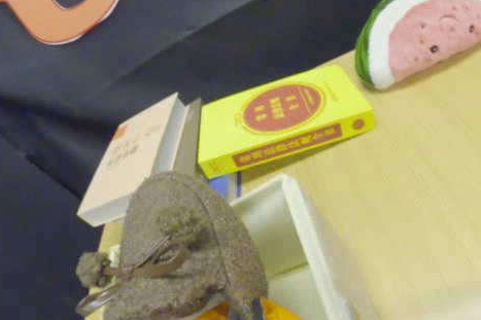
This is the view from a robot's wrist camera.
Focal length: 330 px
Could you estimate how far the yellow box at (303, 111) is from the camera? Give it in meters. 0.507
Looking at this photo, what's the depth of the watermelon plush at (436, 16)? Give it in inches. 17.2
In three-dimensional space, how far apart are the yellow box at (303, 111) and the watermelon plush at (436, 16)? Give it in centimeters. 29.1
